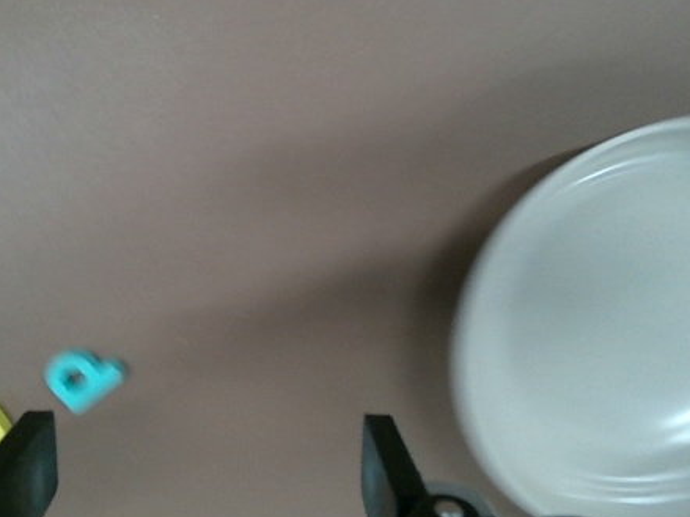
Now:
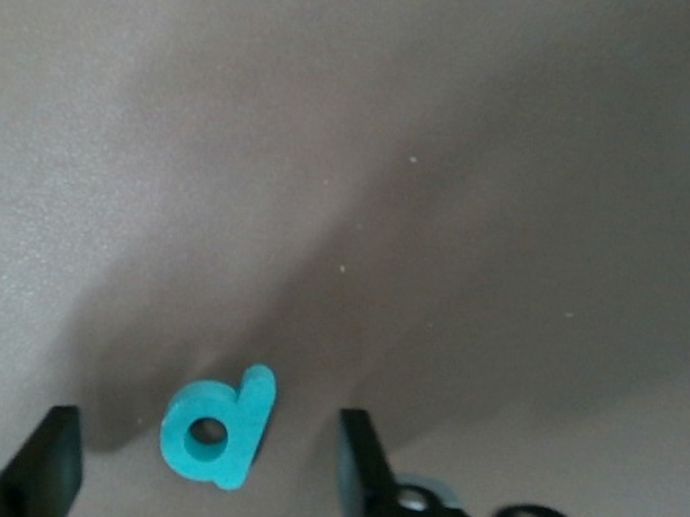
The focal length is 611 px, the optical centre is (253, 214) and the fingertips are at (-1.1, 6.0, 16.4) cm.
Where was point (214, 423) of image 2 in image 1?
[80, 375]
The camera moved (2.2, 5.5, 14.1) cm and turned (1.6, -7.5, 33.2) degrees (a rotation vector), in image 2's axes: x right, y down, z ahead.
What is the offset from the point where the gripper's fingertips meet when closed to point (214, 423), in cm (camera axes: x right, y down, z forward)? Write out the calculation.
Same point in image 1: (80, 375)
Lens distortion: small
With the camera's turn undone = (80, 375) rotated by (-1.6, 7.5, -33.2) degrees = (277, 435)
Parallax in x = 277 - 214 = 63 px
Pixels from centre = 277 - 253 = 24 px
Depth = (focal length * move right - pixels from centre * move ahead) / parallax = (611 * 2.2 - 24 * 14.1) / 63 = (1344.2 - 338.4) / 63 = 1005.8 / 63 = 16.0 cm
Right of the camera = (x - centre x) * depth / focal length = (214 - 253) * 16.0 / 611 = -1.0 cm
Down from the camera = (y - centre y) * depth / focal length = (423 - 214) * 16.0 / 611 = 5.5 cm
Offset = (right, down, depth) - fingertips = (-1.0, 5.5, 16.0) - (-1.1, 6.0, 16.4) = (0.1, -0.5, -0.4) cm
Would closing now pinch that exact spot? yes
